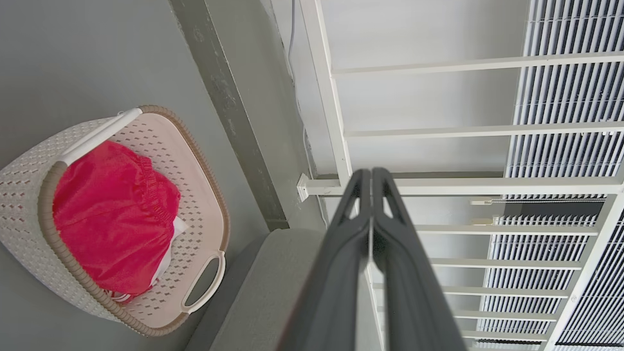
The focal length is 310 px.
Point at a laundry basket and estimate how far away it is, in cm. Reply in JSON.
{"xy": [146, 128], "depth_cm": 44.5}
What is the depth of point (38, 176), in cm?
27.9
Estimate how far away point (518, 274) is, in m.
1.204
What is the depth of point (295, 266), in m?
0.675
